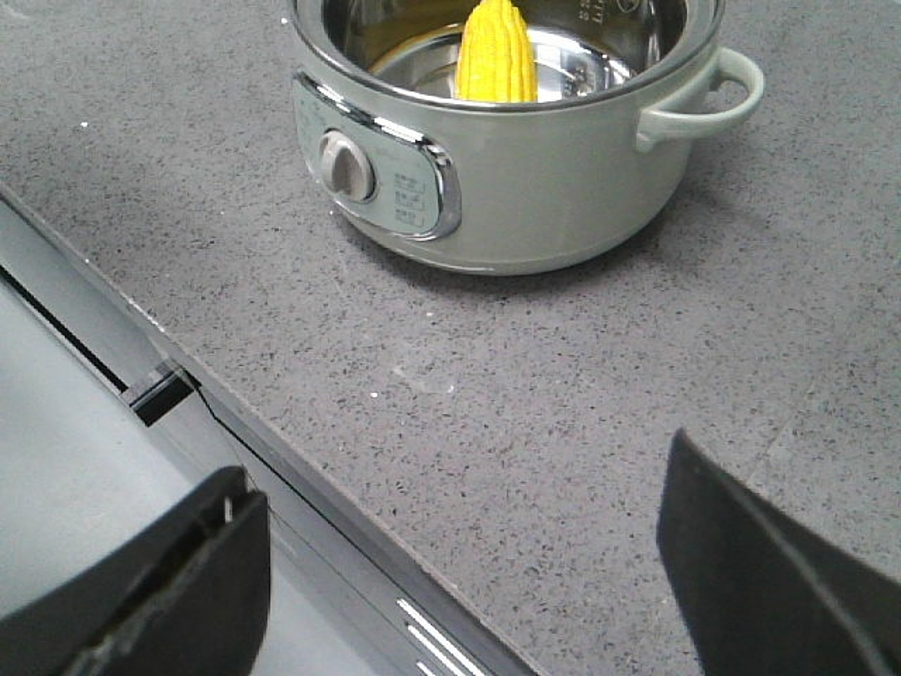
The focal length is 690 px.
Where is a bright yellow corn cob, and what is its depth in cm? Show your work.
Pixel: (496, 64)
Endpoints: (461, 51), (531, 51)
Size in the image = 531 - 461 = 70 px
Physical size ≈ 4.3 cm
Depth = focal length × physical size / size in the image = 690 × 4.3 / 70 = 42.4 cm
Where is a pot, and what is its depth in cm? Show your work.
Pixel: (468, 186)
Endpoints: (299, 137), (700, 137)
Size in the image = 700 - 299 = 401 px
Physical size ≈ 21.7 cm
Depth = focal length × physical size / size in the image = 690 × 21.7 / 401 = 37.3 cm
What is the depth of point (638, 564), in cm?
32.4
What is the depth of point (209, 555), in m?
0.092
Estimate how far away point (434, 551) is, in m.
0.329
